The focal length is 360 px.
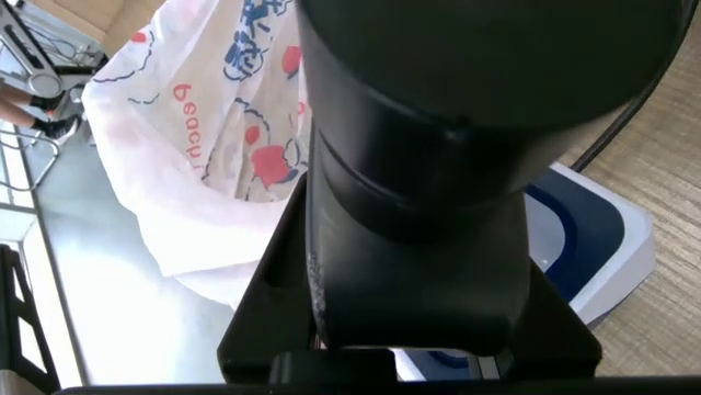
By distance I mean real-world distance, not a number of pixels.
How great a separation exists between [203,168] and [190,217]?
9.3 cm

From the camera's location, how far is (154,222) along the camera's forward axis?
0.24 metres

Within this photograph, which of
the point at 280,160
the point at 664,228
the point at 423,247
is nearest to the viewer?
the point at 423,247

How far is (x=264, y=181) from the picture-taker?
0.992 feet

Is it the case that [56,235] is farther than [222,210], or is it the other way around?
[56,235]

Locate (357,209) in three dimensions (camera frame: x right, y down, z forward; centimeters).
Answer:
(0.1, 0.2, 6.3)

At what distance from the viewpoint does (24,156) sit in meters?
2.55

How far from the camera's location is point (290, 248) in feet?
0.31

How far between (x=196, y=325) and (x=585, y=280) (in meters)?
1.39

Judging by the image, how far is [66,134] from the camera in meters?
2.21

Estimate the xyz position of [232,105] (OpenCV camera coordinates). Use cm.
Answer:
(-10.2, -7.7, 31.1)

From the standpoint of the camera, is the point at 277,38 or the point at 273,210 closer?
the point at 273,210

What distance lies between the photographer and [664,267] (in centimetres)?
16.1

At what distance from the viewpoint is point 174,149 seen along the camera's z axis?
302mm

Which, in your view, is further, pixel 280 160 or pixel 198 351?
pixel 198 351

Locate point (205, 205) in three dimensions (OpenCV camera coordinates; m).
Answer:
(-0.097, 0.007, 0.241)

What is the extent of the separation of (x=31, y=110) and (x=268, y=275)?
2824 millimetres

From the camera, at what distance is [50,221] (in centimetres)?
209.0

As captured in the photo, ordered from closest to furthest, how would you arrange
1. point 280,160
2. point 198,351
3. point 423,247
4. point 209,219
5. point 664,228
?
point 423,247
point 664,228
point 209,219
point 280,160
point 198,351

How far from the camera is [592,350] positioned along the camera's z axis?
2.88 inches

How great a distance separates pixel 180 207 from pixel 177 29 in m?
0.15

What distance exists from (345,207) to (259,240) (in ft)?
0.57

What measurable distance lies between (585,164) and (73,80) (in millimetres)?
2100
